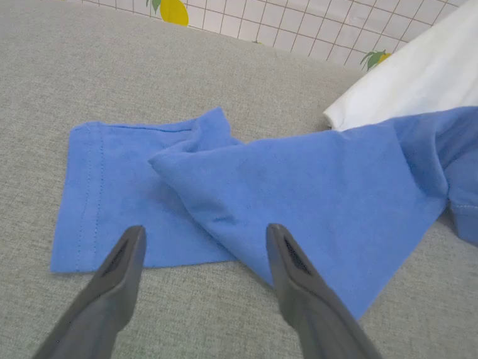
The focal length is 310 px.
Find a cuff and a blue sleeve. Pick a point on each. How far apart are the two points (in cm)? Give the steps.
Cuff: at (82, 193), depth ≈ 17.2 cm
Blue sleeve: at (297, 180), depth ≈ 17.4 cm
Offset across the image ≈ 12.2 cm
Depth offset = 17.4 − 17.2 = 0.2 cm
Straight-line distance = √(offset across the image² + depth offset²) = √(12.2² + 0.2²) = 12.2 cm
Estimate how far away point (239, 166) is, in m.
0.162
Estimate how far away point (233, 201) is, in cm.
15.9
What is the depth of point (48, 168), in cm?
18.4
